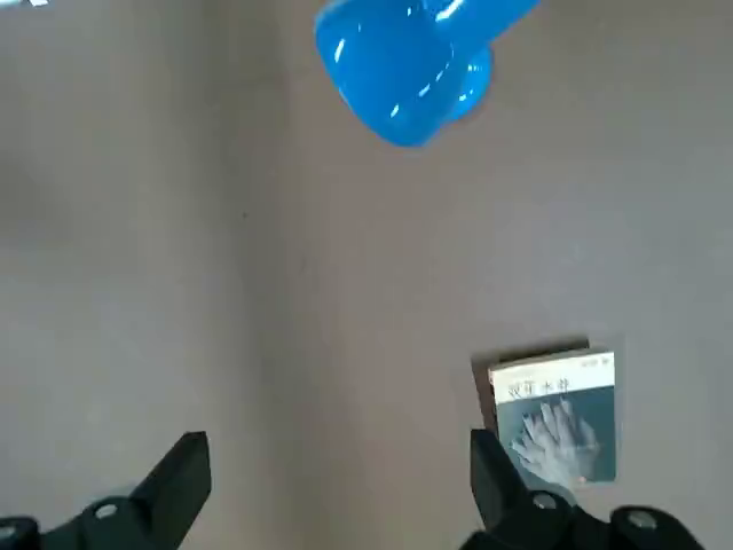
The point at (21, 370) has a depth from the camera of 61 cm.
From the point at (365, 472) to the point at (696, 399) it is 49 cm.
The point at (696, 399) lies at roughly 63 cm from the camera.
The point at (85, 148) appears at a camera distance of 57 cm.
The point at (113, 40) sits 56 cm from the camera.
